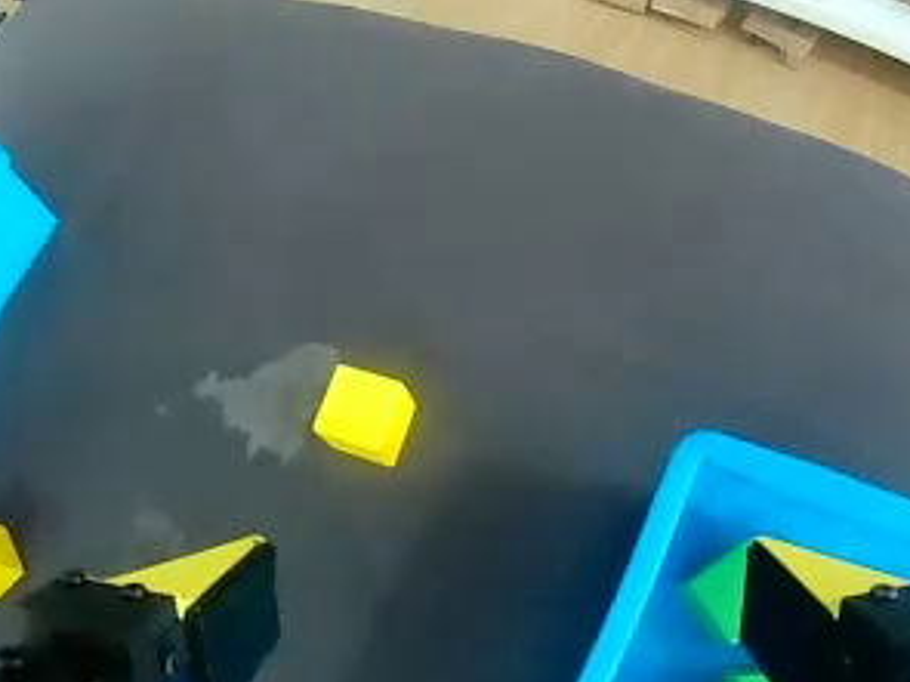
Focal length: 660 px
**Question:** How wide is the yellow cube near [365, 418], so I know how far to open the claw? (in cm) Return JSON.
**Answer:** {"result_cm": 3.7}

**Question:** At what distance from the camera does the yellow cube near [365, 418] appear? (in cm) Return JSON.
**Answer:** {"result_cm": 25.1}

